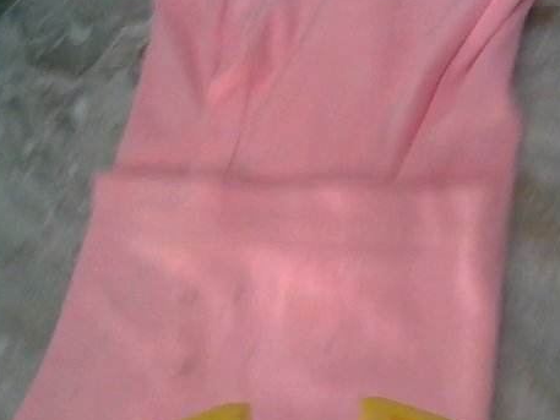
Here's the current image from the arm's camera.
depth of point 268,250
(Unit: millimeters)
Answer: 244 millimeters
Which one is closer up, point 168,203 or point 444,282?
Answer: point 444,282
How far from the camera would you say point 468,216 is (millimeters)?
Answer: 205 millimeters
What is the direct line distance between point 83,211 and point 468,216 (millimeters)?
Answer: 239 millimeters
